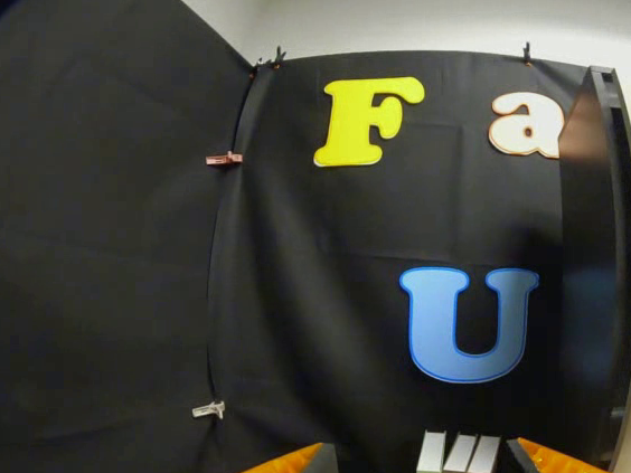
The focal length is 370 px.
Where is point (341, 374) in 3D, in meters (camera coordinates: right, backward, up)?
(0.049, -0.792, -0.368)

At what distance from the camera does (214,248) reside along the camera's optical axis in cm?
86.4

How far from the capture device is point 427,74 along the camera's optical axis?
868 millimetres

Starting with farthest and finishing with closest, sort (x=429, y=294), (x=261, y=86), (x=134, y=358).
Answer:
(x=261, y=86) > (x=429, y=294) > (x=134, y=358)

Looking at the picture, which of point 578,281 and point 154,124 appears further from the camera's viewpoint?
point 154,124

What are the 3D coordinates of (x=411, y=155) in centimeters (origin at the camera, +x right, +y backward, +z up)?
(22.6, -84.7, 23.1)

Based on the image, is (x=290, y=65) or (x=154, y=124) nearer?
(x=154, y=124)

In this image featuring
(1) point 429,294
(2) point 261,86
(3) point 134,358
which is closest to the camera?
(3) point 134,358

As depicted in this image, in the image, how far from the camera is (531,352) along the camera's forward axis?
26.23 inches

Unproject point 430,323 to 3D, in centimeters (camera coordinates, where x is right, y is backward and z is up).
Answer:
(25.9, -76.5, -22.8)

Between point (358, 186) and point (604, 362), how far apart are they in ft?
2.29

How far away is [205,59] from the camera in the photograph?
2.600ft

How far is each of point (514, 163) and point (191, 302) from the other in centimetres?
84.4

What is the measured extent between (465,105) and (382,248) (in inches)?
19.01

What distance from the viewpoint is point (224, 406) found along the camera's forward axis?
78.9 cm

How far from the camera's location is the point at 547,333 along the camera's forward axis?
2.162 ft

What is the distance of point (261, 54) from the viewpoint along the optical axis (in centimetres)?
108.3

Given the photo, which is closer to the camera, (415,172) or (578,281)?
(578,281)

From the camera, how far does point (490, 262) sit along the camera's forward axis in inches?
29.16

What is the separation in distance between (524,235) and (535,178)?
6.59 inches

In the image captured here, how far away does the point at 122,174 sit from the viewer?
24.04 inches

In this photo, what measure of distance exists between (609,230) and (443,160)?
1.725 feet

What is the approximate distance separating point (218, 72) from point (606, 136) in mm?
891
